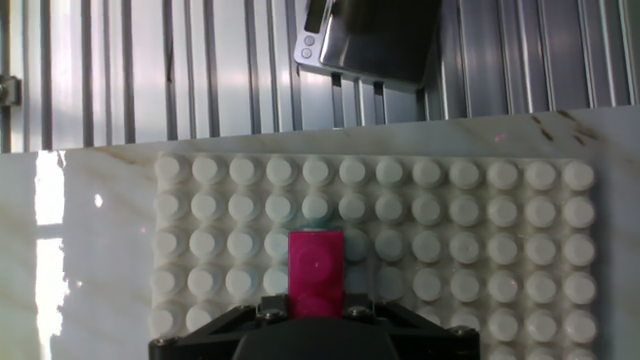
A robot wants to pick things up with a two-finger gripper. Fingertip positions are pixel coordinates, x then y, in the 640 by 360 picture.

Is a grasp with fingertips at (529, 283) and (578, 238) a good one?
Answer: No

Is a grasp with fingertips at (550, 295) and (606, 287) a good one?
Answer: Yes

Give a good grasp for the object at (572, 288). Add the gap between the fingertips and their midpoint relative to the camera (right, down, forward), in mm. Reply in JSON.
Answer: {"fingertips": [[553, 310], [603, 265]], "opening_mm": 57, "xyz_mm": [217, 95, 386]}

